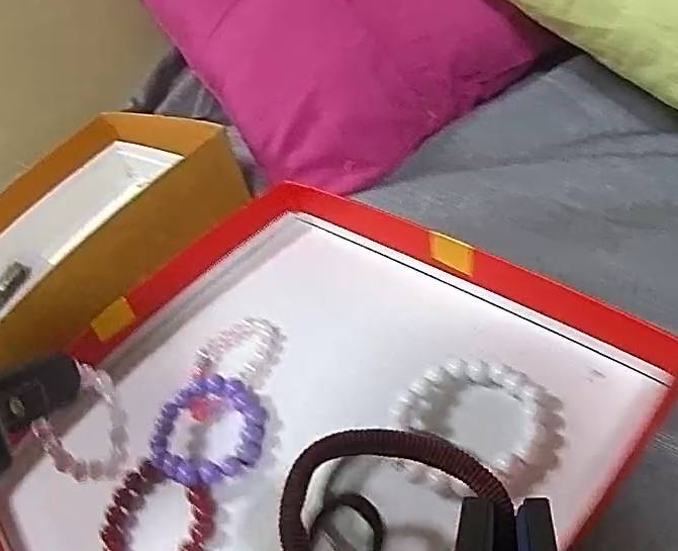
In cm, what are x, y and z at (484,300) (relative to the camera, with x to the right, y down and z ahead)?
(7.0, 1.2, 29.3)

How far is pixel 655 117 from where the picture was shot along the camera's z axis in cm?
39.8

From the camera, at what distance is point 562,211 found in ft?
1.130

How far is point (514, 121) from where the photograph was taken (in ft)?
1.385

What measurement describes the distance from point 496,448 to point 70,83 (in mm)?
516

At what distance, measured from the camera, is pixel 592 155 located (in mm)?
361

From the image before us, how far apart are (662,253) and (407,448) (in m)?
0.238

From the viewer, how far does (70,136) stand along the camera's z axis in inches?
19.98

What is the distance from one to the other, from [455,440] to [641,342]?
85mm

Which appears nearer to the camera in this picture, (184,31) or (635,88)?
(635,88)

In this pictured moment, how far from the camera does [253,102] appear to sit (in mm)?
425

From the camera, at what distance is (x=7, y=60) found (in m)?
0.514

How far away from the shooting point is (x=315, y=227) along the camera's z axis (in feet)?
1.260

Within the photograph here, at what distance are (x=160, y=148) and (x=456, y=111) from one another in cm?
22.8

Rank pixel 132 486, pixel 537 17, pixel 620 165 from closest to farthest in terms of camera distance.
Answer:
pixel 132 486 → pixel 620 165 → pixel 537 17

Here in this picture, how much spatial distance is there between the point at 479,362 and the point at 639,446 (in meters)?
0.082

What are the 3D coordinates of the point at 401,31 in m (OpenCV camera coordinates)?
(0.037, -0.176, 0.424)

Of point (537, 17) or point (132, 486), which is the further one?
point (537, 17)

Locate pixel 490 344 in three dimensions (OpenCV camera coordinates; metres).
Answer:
(0.068, 0.031, 0.272)

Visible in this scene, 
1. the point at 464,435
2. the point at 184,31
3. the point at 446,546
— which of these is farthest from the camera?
the point at 184,31

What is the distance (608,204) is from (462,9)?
0.636 feet

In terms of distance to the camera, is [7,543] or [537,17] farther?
[537,17]

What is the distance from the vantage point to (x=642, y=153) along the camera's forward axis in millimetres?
364
